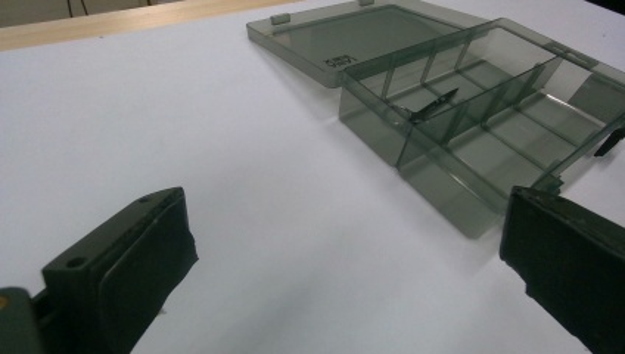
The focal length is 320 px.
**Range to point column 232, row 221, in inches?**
6.9 in

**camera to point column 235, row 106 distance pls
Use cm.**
23.7 cm

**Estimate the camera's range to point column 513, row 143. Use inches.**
9.4 in

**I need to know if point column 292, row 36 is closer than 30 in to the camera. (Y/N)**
Y

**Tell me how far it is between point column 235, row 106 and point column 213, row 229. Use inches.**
4.1 in

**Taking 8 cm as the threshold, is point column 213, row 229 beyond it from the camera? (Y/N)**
Y

